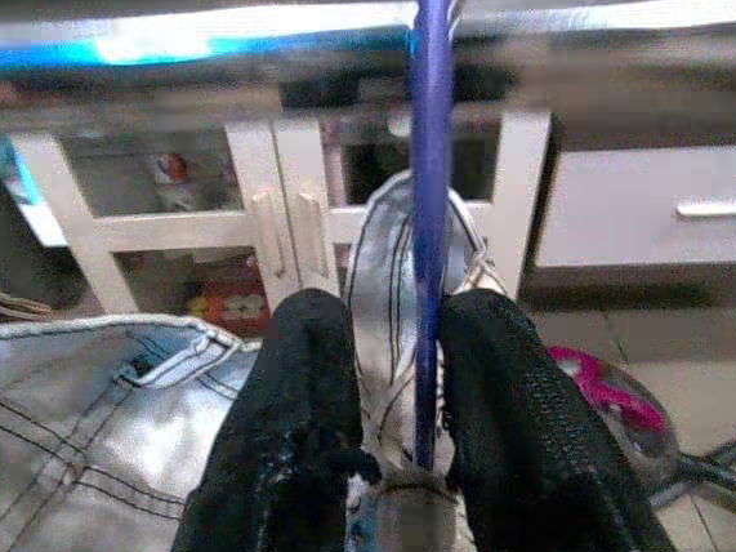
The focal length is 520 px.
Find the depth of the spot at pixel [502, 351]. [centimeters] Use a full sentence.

The depth of the spot at pixel [502, 351] is 7.4 cm.

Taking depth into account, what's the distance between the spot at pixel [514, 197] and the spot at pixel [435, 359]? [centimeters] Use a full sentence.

The 3D distance between the spot at pixel [514, 197] and the spot at pixel [435, 359] comes to 59.1 cm.

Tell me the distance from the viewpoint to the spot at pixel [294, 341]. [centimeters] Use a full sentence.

The spot at pixel [294, 341] sits 7.6 cm from the camera.

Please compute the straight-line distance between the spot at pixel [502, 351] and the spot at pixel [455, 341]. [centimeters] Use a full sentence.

The segment joining the spot at pixel [502, 351] and the spot at pixel [455, 341] has a length of 1.3 cm.

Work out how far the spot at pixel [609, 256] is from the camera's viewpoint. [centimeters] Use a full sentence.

The depth at the spot at pixel [609, 256] is 72.1 cm.

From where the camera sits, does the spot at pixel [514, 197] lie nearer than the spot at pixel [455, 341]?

no

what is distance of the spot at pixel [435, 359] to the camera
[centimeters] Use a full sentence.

The depth of the spot at pixel [435, 359] is 9.8 cm.

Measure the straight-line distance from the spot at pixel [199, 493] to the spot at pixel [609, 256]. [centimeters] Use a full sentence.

Taking depth into account, the spot at pixel [199, 493] and the spot at pixel [609, 256] are 74.9 cm apart.

